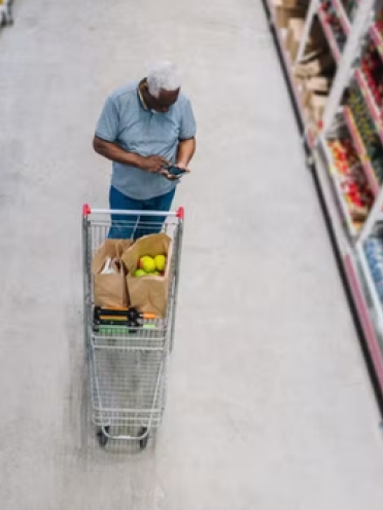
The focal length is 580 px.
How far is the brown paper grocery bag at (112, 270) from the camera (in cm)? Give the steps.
Edge pixels: (112, 239), (109, 308)
Physical size ≈ 30.9 cm
Size in the image = √((112 - 109)² + (308 - 239)²) = 69 px
Depth = focal length × physical size / size in the image = 580 × 30.9 / 69 = 259.7 cm
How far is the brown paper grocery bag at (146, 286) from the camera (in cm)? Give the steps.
Edge pixels: (153, 233), (156, 318)
Physical size ≈ 36.8 cm
Size in the image = √((156 - 153)² + (318 - 233)²) = 85 px
Depth = focal length × physical size / size in the image = 580 × 36.8 / 85 = 251.1 cm
